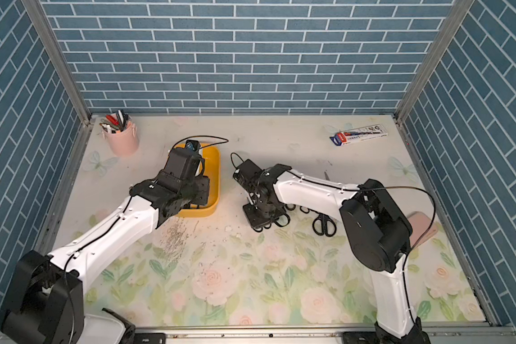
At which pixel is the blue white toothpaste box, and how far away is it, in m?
(363, 133), 1.167 m
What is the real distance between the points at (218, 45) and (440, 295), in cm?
92.1
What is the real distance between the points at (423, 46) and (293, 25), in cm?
43.4
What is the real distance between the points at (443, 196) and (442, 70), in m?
0.394
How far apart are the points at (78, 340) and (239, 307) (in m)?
0.443
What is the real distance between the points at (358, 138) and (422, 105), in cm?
25.5
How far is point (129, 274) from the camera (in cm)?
86.7
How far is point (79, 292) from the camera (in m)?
0.422
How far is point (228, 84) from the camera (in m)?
1.162
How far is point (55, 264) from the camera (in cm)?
44.0
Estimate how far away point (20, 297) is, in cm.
42.8
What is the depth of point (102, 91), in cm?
119.5
